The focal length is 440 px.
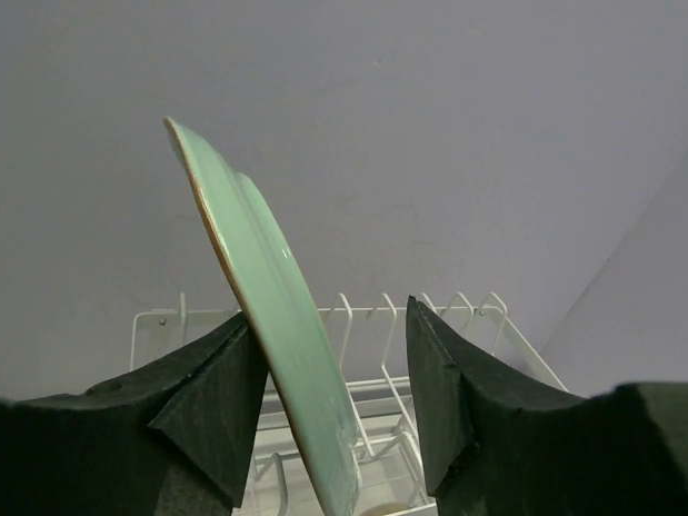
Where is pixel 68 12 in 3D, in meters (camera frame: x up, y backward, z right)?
(0.145, -0.258, -0.163)

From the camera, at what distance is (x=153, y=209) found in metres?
0.349

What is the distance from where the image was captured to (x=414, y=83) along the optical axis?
0.348m

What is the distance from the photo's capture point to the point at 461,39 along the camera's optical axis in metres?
0.337

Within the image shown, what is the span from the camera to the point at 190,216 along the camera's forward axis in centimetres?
36.3

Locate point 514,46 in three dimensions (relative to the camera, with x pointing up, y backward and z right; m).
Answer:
(0.175, -0.353, 0.140)

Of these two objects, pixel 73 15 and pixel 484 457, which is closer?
pixel 484 457

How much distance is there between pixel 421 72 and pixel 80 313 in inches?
14.11

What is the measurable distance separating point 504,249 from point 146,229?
0.380m

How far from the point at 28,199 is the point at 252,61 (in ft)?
0.627

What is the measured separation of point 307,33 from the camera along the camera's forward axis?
0.993 ft

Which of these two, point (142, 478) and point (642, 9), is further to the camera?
point (642, 9)

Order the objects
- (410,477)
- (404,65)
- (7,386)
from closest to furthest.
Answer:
(404,65) < (7,386) < (410,477)

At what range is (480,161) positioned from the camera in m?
0.417

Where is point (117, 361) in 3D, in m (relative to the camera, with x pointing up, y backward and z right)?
(-0.103, -0.436, -0.226)

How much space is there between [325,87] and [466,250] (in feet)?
0.825

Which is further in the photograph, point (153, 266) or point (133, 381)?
point (153, 266)

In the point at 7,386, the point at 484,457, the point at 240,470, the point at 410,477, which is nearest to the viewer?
the point at 484,457

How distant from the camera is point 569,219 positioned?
51.0cm

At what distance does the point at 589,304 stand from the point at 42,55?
0.664 m

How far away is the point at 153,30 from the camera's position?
27.6 cm

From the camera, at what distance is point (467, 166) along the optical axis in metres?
0.416

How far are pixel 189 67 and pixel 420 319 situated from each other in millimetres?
259
